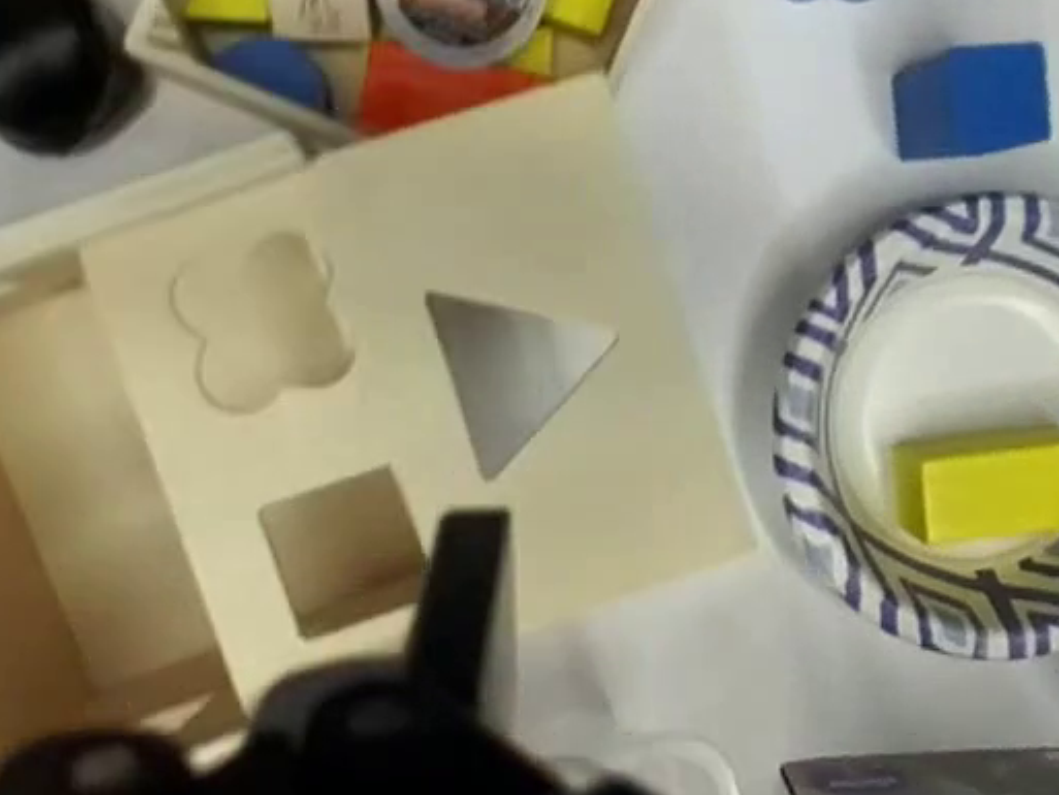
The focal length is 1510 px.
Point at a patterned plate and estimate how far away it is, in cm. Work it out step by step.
Position in the image: (1000, 312)
Edges: (1001, 195), (1001, 657)
Size in the image = 657 - 195 = 462 px
Physical size ≈ 14.9 cm
Distance from the camera = focal length * physical size / size in the image = 1510 * 14.9 / 462 = 48.7 cm
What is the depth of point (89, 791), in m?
0.104
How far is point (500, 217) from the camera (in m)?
0.363
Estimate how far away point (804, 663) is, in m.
0.513
